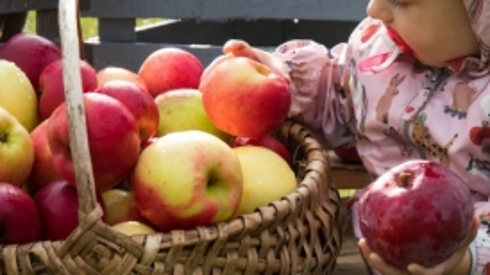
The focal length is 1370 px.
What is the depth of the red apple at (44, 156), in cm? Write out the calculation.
Edges: (49, 118), (34, 192)
Real size ~ 12.8 cm
Size in pixels = sqrt((49 - 34)**2 + (192 - 118)**2) = 76 px
Distance = focal length * real size / size in pixels = 1370 * 12.8 / 76 = 230.7 cm
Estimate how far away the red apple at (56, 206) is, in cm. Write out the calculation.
Edges: (56, 181), (56, 240)
Real size ~ 9.4 cm
Size in pixels = 240 - 181 = 59 px
Distance = focal length * real size / size in pixels = 1370 * 9.4 / 59 = 218.3 cm
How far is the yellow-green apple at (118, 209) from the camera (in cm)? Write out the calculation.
Edges: (114, 188), (122, 222)
Real size ~ 5.8 cm
Size in pixels = sqrt((122 - 114)**2 + (222 - 188)**2) = 35 px
Distance = focal length * real size / size in pixels = 1370 * 5.8 / 35 = 227.0 cm
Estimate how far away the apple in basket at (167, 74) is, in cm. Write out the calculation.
Edges: (138, 71), (202, 71)
Real size ~ 12.9 cm
Size in pixels = 202 - 138 = 64 px
Distance = focal length * real size / size in pixels = 1370 * 12.9 / 64 = 276.1 cm
